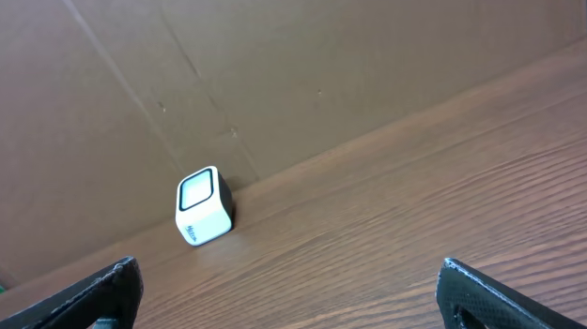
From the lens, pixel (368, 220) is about 15.8 inches away.
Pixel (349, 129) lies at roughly 24.9 inches from the camera.
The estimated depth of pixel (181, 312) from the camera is 16.2 inches.
